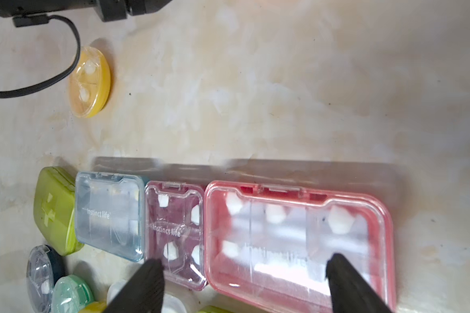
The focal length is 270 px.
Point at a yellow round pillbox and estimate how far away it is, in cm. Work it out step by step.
Pixel: (90, 83)
Opposite edges: (80, 117), (100, 51)
Span in pixels = sqrt((100 - 80)^2 + (117 - 51)^2) = 69 px
True span: about 7.8 cm
Distance = focal length * true span / span in pixels = 270 * 7.8 / 69 = 30.5 cm
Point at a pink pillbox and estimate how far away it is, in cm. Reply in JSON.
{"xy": [298, 245], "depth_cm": 15.8}
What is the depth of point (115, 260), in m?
0.282
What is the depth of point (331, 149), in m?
0.168
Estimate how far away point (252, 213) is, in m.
0.174
